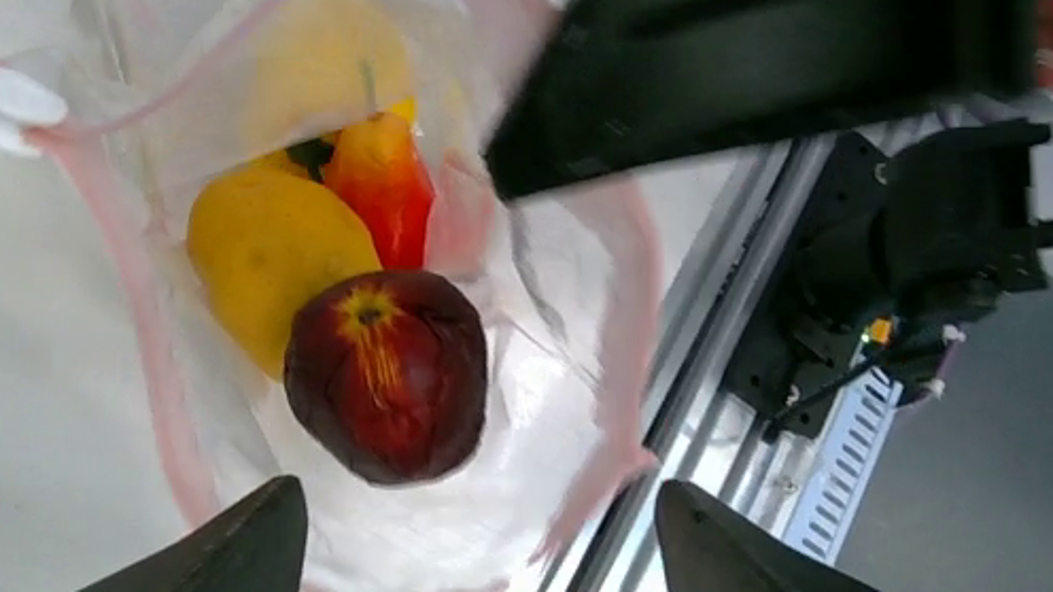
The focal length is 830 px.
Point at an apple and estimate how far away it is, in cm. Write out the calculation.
Pixel: (389, 374)
Endpoints: (385, 270), (385, 484)
Size in the image = 484 - 270 = 214 px
Actual size ≈ 6.7 cm
Distance from the camera = focal length · actual size / size in the image = 830 · 6.7 / 214 = 26.0 cm
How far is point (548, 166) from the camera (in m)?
0.147
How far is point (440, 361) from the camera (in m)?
0.248
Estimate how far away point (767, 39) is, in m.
0.131
